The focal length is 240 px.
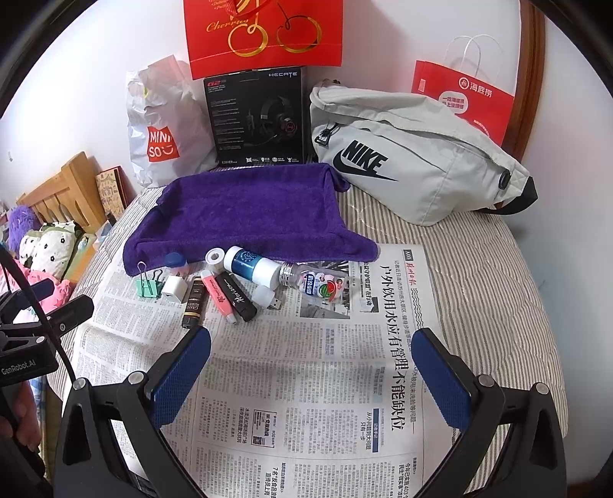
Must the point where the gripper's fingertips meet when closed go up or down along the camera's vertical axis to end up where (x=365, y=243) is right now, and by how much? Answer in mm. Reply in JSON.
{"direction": "up", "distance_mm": 59}

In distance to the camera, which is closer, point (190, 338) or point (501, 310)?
point (190, 338)

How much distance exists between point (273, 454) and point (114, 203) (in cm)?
97.7

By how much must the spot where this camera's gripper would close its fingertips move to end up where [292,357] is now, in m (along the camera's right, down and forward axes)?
(-0.022, 0.067, 0.107)

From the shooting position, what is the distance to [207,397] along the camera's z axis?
0.200 m

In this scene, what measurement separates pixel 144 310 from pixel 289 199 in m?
0.308

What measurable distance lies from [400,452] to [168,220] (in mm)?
504

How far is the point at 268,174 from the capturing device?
1.457 ft

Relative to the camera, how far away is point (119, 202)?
0.661 m

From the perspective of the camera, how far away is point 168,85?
0.304m

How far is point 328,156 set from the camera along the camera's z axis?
0.447 metres

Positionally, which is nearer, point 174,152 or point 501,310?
point 501,310

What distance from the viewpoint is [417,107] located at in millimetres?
310

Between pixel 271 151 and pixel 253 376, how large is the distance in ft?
1.496

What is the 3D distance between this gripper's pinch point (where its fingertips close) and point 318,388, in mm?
124

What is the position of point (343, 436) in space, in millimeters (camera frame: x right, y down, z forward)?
(32, 173, 183)

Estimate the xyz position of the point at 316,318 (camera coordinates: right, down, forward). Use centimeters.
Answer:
(0.6, 6.8, 27.4)

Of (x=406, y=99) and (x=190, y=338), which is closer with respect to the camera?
(x=190, y=338)

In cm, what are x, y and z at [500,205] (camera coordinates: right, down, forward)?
(43.8, -12.8, 40.6)

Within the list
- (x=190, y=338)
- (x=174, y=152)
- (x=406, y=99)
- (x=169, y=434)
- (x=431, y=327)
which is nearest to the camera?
(x=190, y=338)

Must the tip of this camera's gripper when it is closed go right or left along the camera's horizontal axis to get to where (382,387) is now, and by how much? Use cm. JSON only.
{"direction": "right", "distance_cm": 7.2}

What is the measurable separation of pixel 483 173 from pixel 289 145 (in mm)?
390

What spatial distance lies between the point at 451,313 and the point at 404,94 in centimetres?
35.6

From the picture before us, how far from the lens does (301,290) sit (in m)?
0.285

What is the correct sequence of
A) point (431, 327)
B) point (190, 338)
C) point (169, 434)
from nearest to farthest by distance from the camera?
point (190, 338)
point (169, 434)
point (431, 327)

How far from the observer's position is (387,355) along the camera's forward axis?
230 mm

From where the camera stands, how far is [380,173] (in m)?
0.365
